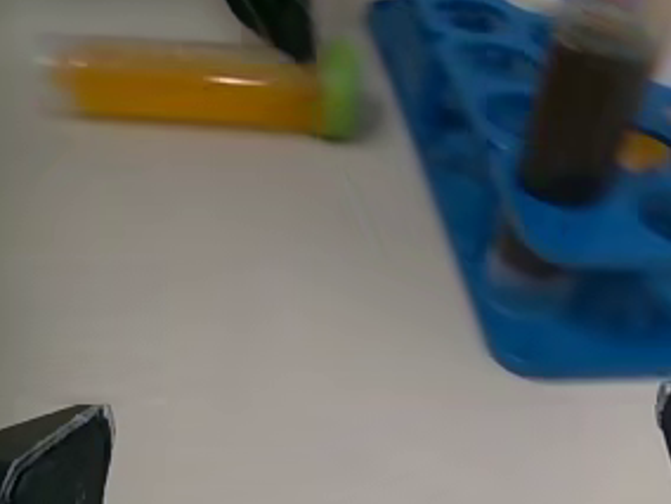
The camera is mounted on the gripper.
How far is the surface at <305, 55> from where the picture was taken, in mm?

Approx. 354 mm.

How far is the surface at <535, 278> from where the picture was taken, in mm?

Approx. 278 mm.

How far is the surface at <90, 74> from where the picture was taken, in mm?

Approx. 335 mm.

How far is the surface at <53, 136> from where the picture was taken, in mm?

Approx. 337 mm.

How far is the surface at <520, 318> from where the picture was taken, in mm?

Approx. 284 mm.

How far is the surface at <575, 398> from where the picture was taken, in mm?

Approx. 267 mm.

